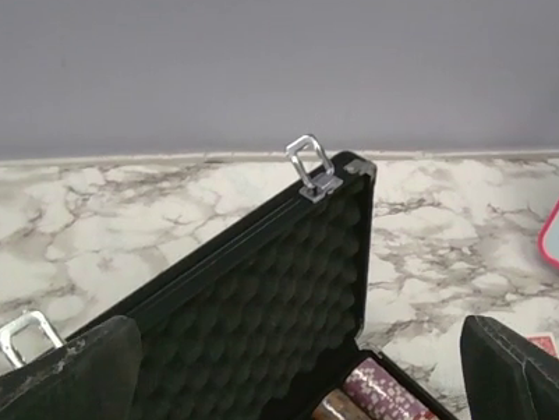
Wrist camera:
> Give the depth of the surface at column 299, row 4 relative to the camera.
Approx. 609 millimeters.
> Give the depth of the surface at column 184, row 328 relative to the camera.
Approx. 371 millimeters.
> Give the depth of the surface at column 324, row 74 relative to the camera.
Approx. 676 millimeters.
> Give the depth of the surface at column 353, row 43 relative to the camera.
Approx. 650 millimeters.
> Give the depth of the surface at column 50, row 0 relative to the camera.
Approx. 580 millimeters.
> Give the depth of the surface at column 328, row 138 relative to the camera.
Approx. 752 millimeters.
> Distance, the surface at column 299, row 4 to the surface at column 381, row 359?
Approx. 353 millimeters.
